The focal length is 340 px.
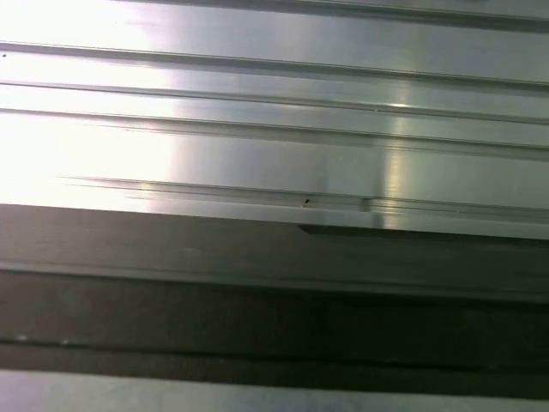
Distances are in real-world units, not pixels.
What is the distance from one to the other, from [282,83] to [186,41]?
0.202ft

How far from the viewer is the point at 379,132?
21.0 cm

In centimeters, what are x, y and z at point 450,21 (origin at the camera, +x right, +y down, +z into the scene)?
(10.9, -11.6, 20.6)

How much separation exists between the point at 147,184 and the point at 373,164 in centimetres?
14.3

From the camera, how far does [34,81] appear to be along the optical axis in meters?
0.20

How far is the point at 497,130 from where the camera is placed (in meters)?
0.21

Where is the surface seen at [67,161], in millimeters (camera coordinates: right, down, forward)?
(-128, -30, 209)

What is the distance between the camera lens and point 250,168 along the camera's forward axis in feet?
0.69

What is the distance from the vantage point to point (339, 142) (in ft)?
0.70

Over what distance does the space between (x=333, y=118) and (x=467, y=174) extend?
9.4cm

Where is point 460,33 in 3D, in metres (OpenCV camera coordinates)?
(0.115, -0.109, 0.207)

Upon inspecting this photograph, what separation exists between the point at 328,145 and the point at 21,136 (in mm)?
188

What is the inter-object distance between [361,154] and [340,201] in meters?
0.03

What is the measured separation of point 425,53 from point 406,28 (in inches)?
0.76

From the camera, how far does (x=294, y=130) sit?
212 millimetres

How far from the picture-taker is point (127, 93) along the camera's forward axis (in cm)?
20.5

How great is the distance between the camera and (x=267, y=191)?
217 mm

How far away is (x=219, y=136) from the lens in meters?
0.21
